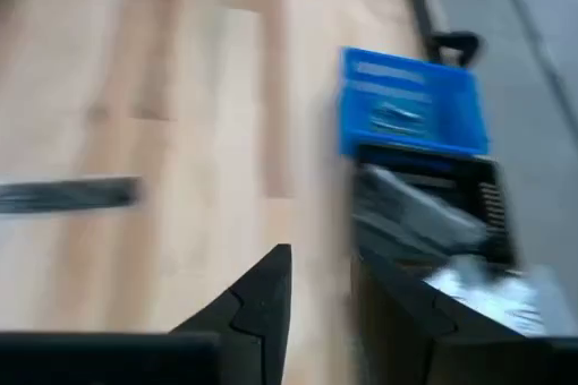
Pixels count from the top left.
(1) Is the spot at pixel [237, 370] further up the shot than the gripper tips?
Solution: No.
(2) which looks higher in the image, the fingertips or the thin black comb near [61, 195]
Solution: The thin black comb near [61, 195] is higher in the image.
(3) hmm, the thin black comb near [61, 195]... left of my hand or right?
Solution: Should be left.
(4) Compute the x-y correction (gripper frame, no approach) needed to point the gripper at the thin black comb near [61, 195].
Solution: It's 212 mm left and 59 mm down in the gripper's frame.
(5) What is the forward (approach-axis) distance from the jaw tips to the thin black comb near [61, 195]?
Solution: Approx. 211 mm.
